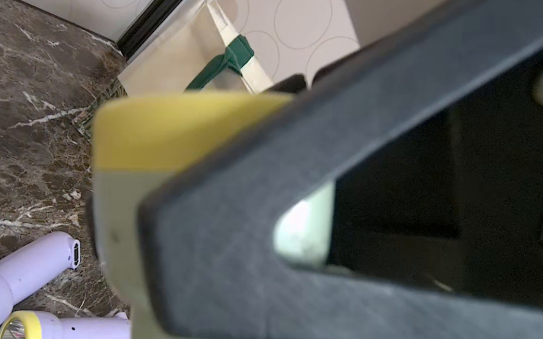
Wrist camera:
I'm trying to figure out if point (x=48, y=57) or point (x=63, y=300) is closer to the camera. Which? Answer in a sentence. Point (x=63, y=300) sits closer.
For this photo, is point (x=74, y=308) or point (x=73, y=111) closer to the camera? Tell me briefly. Looks like point (x=74, y=308).
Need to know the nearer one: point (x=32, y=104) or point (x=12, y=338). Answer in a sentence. Point (x=12, y=338) is closer.
